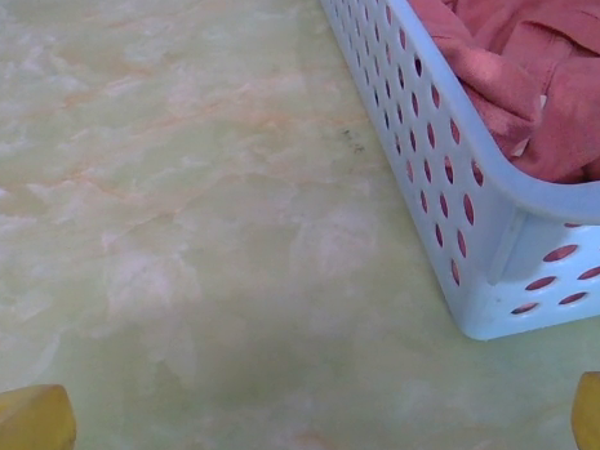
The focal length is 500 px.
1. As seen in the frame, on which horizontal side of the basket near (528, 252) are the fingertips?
Left
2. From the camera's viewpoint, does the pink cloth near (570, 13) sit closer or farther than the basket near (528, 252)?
Farther
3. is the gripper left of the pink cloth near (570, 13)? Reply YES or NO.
YES
